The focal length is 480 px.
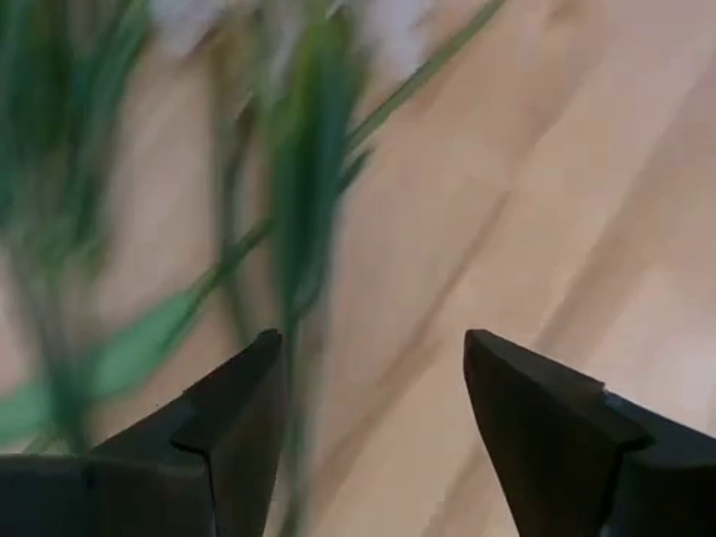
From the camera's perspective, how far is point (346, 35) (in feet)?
0.61

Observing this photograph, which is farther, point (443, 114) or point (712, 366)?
point (712, 366)

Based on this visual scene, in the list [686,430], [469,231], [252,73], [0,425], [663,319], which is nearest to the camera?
[686,430]

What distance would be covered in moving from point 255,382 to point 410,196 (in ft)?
0.42

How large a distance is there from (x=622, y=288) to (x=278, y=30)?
0.589ft

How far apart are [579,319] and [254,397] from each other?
0.571ft

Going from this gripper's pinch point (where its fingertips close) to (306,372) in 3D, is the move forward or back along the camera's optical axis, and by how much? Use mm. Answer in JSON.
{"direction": "forward", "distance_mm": 63}

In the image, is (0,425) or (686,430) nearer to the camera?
(686,430)

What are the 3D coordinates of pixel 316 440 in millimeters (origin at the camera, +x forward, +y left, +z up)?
(171, 15, -62)

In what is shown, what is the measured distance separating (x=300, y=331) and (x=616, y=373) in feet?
0.46

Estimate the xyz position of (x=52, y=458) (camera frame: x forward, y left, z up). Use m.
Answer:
(0.035, 0.023, -0.014)

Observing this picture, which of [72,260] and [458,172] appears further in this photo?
[458,172]

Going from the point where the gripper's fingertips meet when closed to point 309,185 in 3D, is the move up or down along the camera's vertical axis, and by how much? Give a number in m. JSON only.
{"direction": "up", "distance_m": 0.050}

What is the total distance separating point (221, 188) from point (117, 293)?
0.163 feet

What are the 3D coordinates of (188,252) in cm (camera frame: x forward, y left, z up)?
(16.3, 5.8, 0.5)

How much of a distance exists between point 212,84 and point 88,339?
0.10 meters

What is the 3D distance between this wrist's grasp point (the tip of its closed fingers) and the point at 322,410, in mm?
72

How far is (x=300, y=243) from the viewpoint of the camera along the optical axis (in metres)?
0.17

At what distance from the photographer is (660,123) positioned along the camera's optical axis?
232mm

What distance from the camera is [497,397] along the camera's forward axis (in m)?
0.09

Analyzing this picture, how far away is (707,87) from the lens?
0.24 meters

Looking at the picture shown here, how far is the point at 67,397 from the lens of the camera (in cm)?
14.7

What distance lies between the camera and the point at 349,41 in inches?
7.35

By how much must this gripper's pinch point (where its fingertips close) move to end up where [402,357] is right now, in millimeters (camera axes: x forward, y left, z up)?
(74, -13, -13)

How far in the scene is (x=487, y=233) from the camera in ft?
0.65

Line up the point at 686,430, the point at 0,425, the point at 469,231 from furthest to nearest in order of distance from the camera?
the point at 469,231 > the point at 0,425 > the point at 686,430

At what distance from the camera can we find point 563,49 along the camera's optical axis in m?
0.22
